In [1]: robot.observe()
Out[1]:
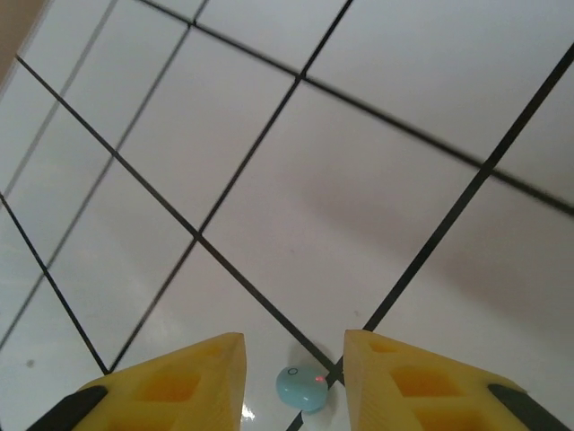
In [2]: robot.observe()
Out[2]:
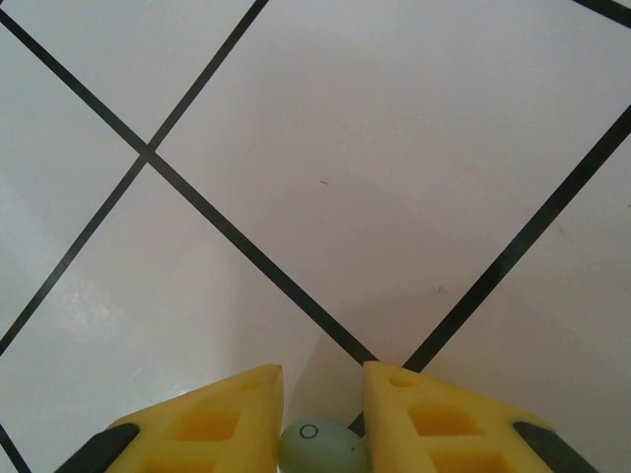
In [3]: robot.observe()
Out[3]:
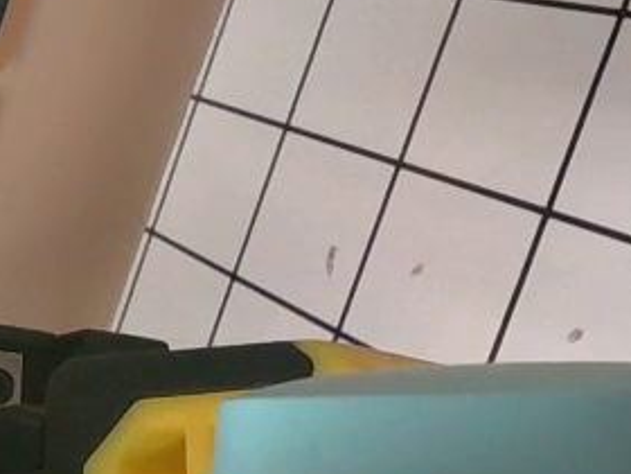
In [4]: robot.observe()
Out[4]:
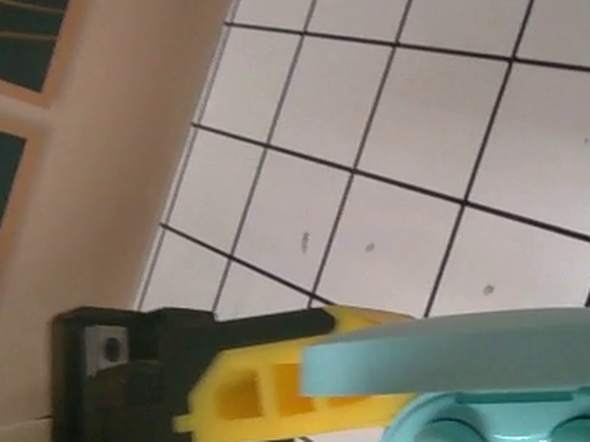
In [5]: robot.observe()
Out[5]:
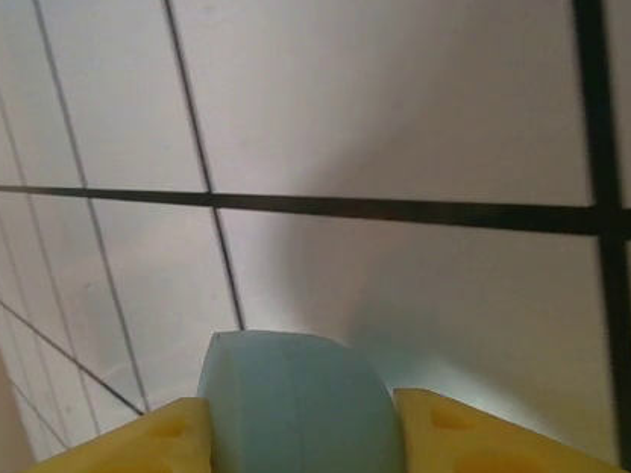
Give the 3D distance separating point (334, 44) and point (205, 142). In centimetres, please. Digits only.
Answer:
5.5
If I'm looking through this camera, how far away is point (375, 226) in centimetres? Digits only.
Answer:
10.8
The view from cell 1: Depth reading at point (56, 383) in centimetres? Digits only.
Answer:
22.4
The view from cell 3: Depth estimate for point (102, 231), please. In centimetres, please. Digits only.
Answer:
69.4
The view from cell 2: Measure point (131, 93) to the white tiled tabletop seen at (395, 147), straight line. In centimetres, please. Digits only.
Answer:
8.8
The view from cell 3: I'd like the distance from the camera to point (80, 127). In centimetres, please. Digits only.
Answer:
67.0
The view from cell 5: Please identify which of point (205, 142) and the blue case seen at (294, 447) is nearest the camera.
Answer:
blue case seen at (294, 447)
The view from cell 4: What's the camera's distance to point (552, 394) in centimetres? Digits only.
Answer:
11.2
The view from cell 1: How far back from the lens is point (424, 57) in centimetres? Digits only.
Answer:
15.3
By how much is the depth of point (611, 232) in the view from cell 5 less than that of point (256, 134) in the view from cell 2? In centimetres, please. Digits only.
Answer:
3.6
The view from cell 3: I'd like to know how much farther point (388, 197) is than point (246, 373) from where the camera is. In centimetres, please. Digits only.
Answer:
38.0
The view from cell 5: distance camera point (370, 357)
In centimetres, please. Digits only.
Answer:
12.1
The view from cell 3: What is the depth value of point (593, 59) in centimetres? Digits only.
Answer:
42.3
